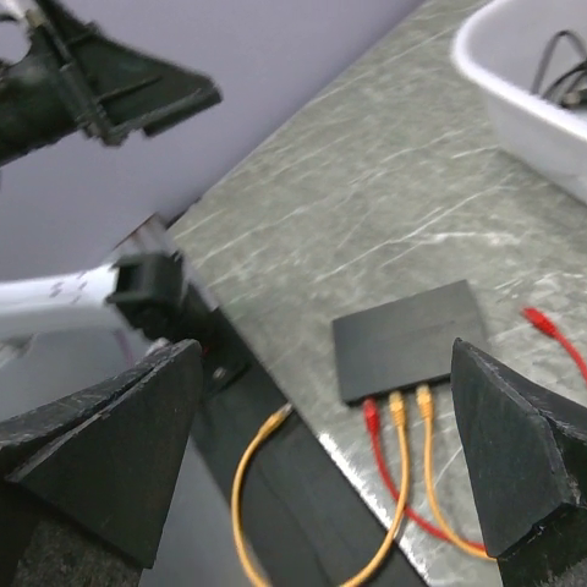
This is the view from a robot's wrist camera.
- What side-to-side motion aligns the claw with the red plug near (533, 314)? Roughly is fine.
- 20 centimetres to the right
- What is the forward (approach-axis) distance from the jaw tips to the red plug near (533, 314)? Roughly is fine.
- around 21 centimetres
